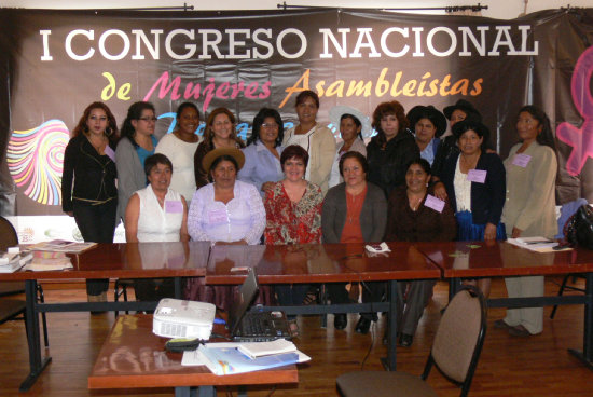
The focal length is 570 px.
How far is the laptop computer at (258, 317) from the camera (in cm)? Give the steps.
Edge pixels: (253, 268), (253, 341)
Real size ≈ 29.2 cm
Size in the image = 341 - 268 = 73 px
Distance = focal length · real size / size in the image = 570 · 29.2 / 73 = 228.0 cm
